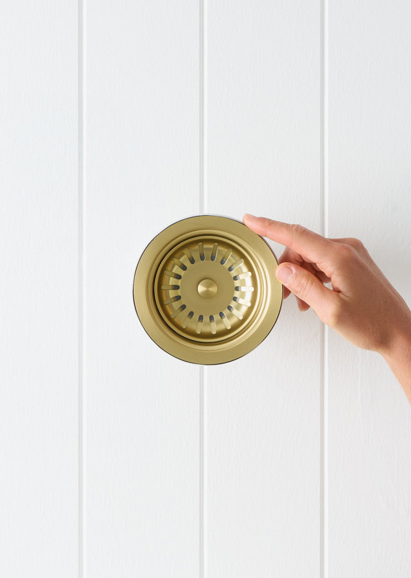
Q1. The brass sink strainer width?
A1. 112 millimeters

